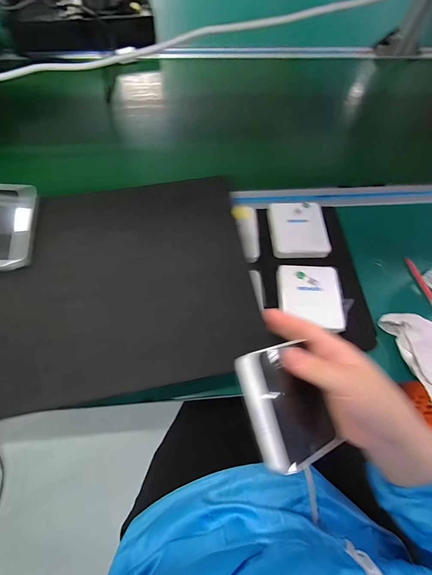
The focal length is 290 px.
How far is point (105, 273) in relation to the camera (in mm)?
424

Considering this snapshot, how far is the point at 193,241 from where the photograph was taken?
0.437 metres

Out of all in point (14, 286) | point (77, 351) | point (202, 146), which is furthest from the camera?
point (202, 146)

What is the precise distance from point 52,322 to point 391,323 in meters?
0.462

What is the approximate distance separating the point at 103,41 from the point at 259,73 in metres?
0.928

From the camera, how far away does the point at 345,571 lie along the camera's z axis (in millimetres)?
228

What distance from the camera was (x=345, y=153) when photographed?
3.689 feet

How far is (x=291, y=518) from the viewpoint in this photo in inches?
13.32

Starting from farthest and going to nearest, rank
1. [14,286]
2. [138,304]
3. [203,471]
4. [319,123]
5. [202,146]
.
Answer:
1. [202,146]
2. [319,123]
3. [203,471]
4. [138,304]
5. [14,286]

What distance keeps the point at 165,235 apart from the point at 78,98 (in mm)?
404

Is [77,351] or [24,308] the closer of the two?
[24,308]

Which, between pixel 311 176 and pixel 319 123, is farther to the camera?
pixel 311 176

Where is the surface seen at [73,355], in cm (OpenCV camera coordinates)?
(-19.1, 9.0, 39.1)

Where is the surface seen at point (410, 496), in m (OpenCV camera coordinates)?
(0.171, 0.184, 0.267)

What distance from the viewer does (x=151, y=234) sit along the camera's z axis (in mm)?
437

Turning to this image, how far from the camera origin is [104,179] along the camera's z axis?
2.213 ft

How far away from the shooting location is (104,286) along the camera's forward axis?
1.391ft

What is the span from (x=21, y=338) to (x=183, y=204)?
0.272 metres

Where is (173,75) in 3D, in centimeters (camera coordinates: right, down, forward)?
(-23.5, -116.9, 157.1)

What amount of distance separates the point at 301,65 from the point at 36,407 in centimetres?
143.8

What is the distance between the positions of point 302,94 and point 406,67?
541mm

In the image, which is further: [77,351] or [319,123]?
[319,123]

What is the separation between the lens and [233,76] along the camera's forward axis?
1415 mm
